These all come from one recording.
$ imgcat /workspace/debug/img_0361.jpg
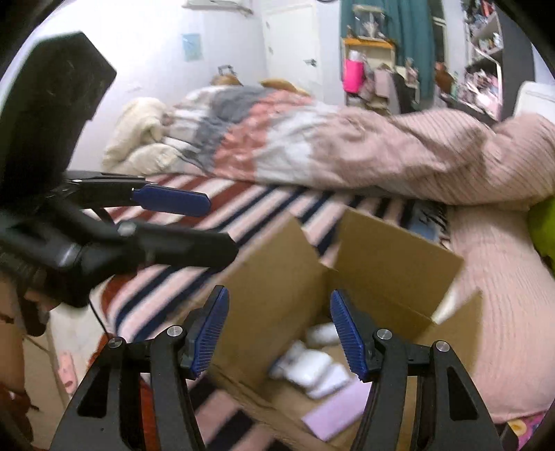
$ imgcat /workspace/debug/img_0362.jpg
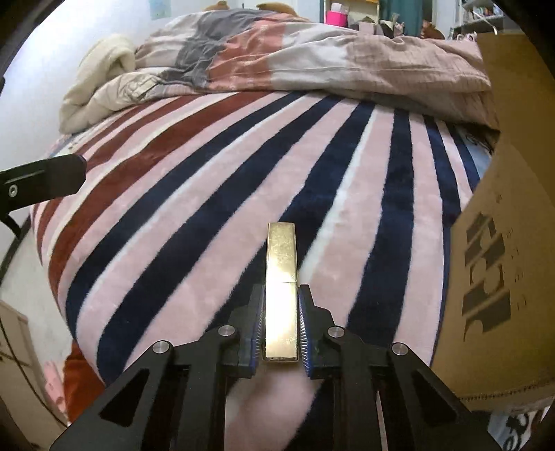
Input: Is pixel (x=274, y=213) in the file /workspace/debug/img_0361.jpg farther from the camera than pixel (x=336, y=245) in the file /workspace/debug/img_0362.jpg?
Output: yep
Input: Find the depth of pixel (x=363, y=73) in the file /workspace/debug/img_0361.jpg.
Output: 176.5 centimeters
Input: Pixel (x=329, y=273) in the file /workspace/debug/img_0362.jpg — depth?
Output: 13.4 centimeters
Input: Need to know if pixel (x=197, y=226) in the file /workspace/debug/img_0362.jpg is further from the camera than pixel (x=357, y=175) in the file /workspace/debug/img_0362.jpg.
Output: nope
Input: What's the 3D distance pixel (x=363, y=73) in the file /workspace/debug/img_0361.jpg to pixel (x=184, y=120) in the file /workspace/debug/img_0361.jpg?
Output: 224.1 centimeters
